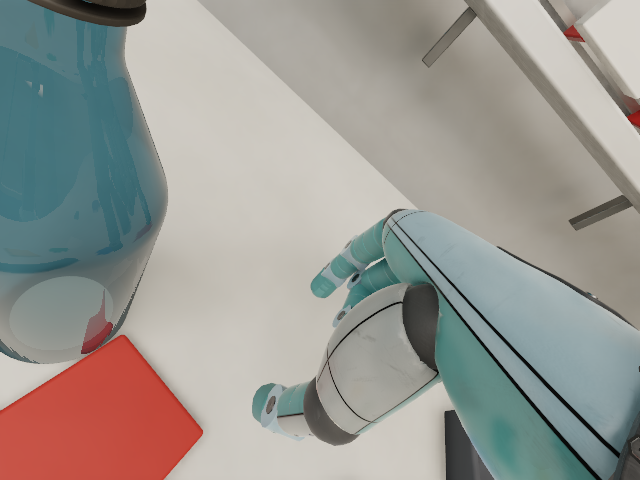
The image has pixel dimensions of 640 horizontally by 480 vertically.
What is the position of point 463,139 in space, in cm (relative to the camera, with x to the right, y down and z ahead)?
(64.4, -45.1, 122.9)

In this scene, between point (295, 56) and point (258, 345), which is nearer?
point (258, 345)

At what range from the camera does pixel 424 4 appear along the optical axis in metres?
1.004

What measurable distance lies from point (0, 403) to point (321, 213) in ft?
1.102

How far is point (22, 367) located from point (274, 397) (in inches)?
5.96

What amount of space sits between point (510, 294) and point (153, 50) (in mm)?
487

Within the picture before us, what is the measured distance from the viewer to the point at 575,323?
0.056m

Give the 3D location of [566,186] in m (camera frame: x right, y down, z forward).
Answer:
(1.094, -0.237, 1.215)

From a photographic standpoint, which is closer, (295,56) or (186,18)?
(186,18)

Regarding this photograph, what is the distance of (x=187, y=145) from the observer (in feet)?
1.046

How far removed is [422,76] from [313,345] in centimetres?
123.9

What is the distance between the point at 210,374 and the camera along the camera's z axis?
21.4cm

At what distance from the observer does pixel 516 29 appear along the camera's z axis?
22.66 inches

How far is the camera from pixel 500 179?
1.281m

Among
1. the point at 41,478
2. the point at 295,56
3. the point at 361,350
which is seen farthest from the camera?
the point at 295,56

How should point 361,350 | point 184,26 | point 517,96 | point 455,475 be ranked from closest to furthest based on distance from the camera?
point 361,350 → point 455,475 → point 184,26 → point 517,96

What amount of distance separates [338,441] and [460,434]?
0.297 metres

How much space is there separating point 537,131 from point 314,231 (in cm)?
125.5

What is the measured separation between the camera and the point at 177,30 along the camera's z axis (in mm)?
426

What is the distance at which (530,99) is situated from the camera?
3.522 ft

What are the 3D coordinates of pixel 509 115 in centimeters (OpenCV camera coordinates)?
(77.8, -51.1, 112.5)

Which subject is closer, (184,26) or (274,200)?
(274,200)

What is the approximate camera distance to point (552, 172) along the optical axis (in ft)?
3.935
